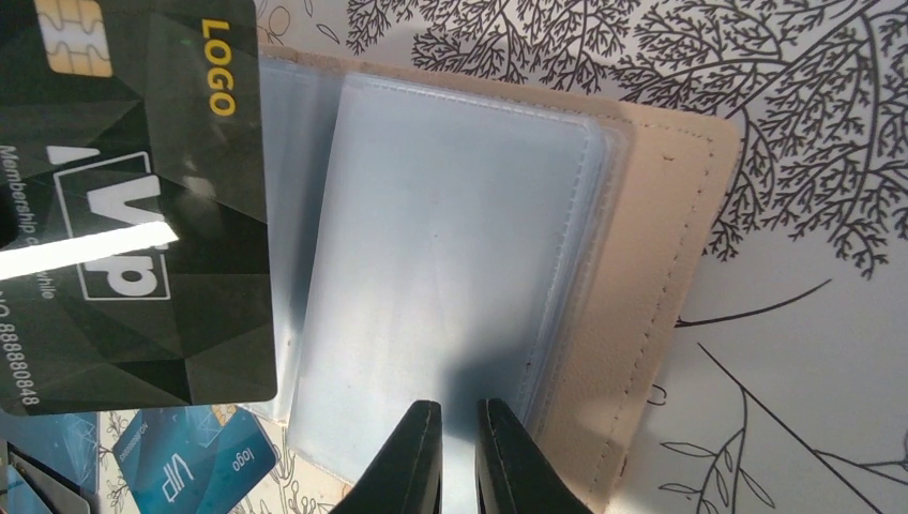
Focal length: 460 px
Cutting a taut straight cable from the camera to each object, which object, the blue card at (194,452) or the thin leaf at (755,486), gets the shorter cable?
the thin leaf
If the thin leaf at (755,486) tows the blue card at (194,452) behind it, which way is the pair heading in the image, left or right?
right
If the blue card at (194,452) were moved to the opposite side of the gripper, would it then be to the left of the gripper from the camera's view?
no
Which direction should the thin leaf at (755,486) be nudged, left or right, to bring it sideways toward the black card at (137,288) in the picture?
left
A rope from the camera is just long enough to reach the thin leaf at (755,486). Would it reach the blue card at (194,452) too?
no
